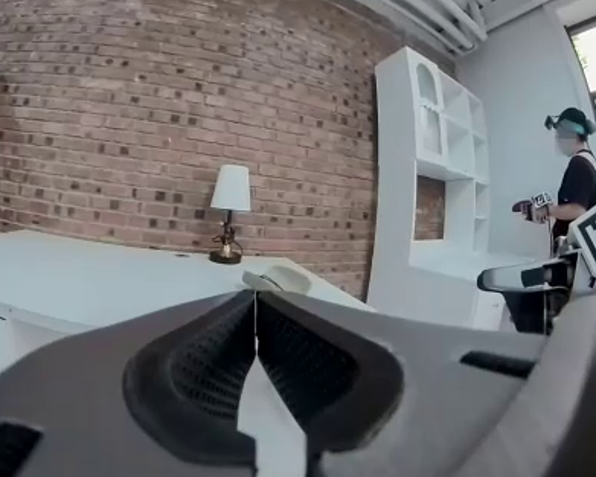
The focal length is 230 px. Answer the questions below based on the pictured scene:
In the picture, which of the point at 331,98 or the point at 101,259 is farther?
the point at 331,98

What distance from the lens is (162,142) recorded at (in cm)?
77.9

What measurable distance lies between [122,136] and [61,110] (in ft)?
1.05

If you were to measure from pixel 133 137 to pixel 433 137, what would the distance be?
58.04 inches

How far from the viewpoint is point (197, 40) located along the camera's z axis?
740 millimetres

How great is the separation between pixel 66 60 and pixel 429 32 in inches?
103.19

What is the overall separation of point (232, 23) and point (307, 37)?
44.2 cm

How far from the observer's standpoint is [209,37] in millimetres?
762

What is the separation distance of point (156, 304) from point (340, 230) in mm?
992

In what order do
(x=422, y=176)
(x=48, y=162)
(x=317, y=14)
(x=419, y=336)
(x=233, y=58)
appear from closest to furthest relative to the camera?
(x=419, y=336) → (x=48, y=162) → (x=233, y=58) → (x=317, y=14) → (x=422, y=176)

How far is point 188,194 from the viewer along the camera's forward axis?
0.87m

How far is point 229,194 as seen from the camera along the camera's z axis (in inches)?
31.32

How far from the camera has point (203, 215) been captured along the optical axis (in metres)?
0.92

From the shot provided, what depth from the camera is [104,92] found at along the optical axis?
610mm

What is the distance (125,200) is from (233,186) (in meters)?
0.46

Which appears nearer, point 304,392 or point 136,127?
point 304,392

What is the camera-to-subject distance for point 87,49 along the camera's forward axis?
51.2cm

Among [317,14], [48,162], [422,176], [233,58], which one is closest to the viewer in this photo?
[48,162]

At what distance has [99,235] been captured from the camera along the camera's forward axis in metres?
0.73

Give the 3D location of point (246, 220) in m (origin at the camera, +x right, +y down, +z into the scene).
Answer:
(-0.229, -0.078, 1.010)

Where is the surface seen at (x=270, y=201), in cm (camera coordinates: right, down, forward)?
(-12.4, -16.7, 105.0)

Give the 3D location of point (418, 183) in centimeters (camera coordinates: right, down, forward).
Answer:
(82.2, -33.5, 149.1)
